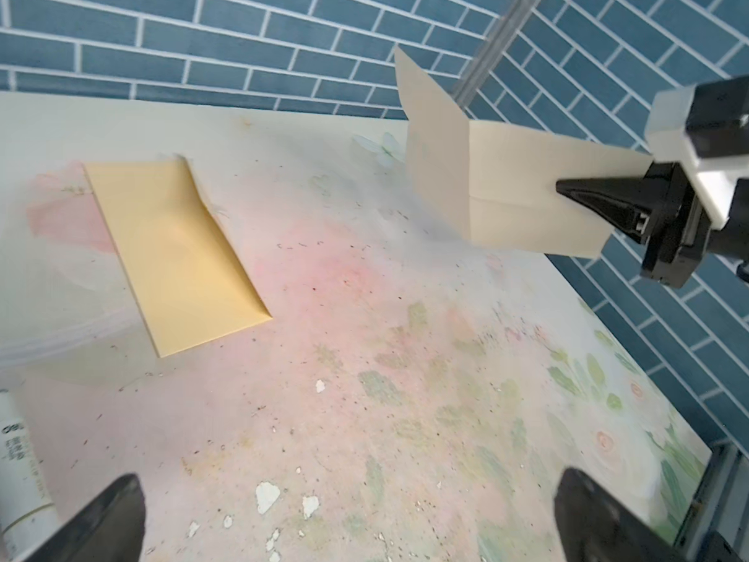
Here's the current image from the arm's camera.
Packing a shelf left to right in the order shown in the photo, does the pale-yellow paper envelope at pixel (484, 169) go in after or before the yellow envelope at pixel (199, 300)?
After
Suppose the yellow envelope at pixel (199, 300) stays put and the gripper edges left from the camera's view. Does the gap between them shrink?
Yes
